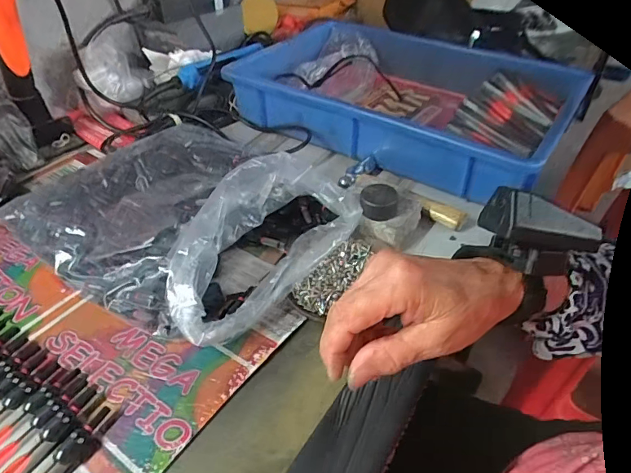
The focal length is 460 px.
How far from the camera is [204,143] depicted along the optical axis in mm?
558

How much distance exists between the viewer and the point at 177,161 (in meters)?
0.528

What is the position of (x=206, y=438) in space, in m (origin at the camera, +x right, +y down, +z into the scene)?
(-0.077, 0.143, 0.325)

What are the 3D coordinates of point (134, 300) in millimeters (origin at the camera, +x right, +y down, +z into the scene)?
(-159, 56, 402)

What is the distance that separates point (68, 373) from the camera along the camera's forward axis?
0.361 metres

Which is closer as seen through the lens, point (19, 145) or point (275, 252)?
point (275, 252)

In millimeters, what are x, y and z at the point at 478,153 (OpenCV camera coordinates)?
(171, -87, 483)

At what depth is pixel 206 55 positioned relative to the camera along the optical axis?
2.303 ft

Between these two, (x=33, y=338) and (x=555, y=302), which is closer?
(x=555, y=302)

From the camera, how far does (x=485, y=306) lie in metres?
0.270

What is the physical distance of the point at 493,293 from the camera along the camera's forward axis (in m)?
0.274

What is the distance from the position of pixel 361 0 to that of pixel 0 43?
0.699 metres

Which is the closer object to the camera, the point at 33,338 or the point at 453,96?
the point at 33,338

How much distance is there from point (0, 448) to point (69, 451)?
0.049 meters

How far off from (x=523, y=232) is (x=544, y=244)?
0.016 metres

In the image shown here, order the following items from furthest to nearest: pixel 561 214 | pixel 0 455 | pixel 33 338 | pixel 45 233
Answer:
1. pixel 45 233
2. pixel 33 338
3. pixel 0 455
4. pixel 561 214

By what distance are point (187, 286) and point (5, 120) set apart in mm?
396

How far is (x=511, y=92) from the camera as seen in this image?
631mm

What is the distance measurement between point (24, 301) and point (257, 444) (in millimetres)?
267

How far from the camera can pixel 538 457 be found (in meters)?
0.410

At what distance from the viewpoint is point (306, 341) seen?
0.388 meters

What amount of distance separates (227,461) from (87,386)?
0.129 m

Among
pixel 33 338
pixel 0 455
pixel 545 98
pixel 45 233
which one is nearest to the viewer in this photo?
pixel 0 455
